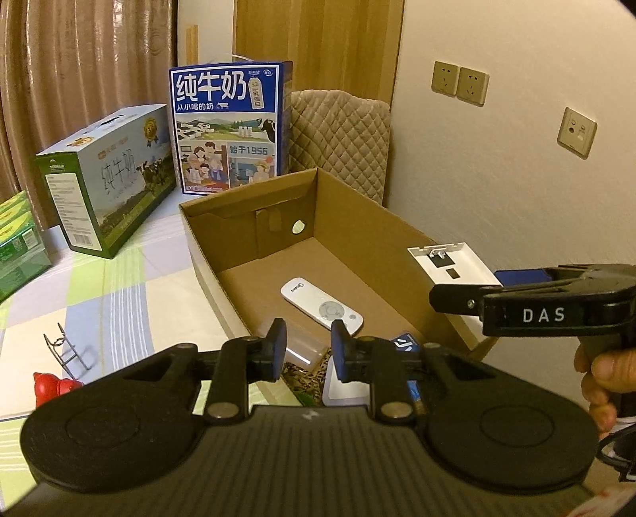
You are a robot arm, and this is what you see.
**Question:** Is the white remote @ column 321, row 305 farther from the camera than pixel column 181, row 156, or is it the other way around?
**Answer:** pixel column 181, row 156

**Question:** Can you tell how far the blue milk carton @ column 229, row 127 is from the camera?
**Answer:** approximately 50 cm

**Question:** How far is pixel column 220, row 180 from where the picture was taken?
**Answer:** approximately 57 cm

